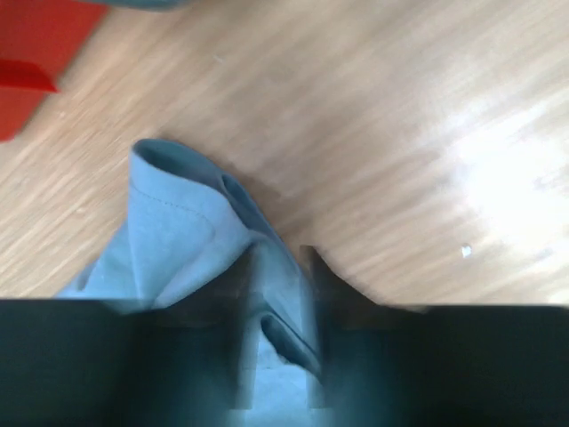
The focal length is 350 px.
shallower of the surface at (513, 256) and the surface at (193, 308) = The surface at (193, 308).
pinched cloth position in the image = (191, 231)
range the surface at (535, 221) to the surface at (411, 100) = 8 cm.
